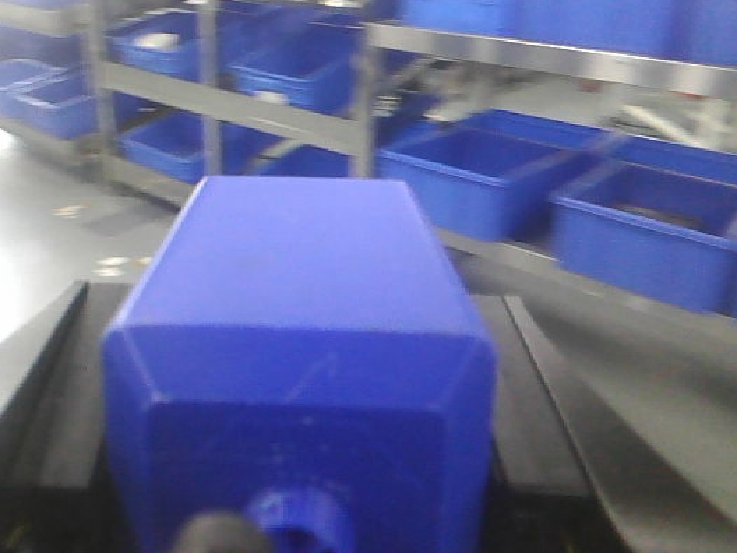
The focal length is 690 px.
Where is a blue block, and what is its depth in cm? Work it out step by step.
Pixel: (299, 384)
Edges: (103, 363), (494, 366)
Apparent size = √((494 − 103)² + (366 − 363)²) = 391 px
True size ≈ 4.4 cm
Distance from the camera = focal length × true size / apparent size = 690 × 4.4 / 391 = 7.8 cm
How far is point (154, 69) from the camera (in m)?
2.442
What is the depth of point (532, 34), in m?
1.609
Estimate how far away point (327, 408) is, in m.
0.074
